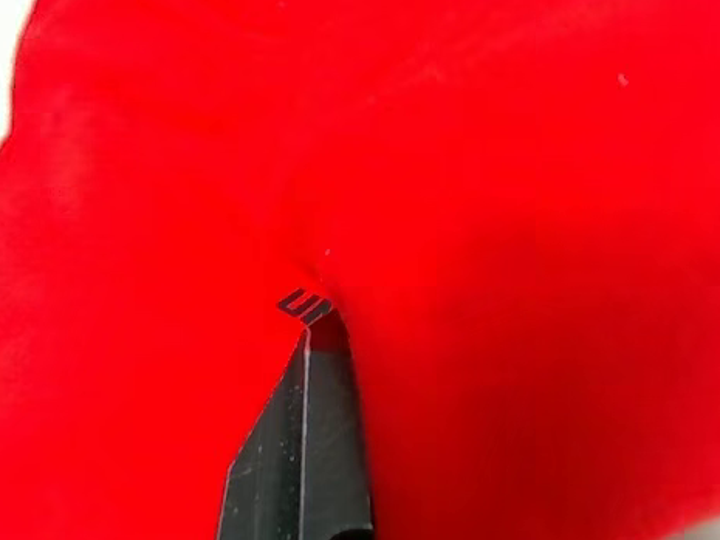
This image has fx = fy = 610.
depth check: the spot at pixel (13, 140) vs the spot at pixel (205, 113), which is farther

the spot at pixel (13, 140)

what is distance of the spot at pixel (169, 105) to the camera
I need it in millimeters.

roughly 152 millimeters

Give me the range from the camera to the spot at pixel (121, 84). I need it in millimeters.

roughly 162 millimeters

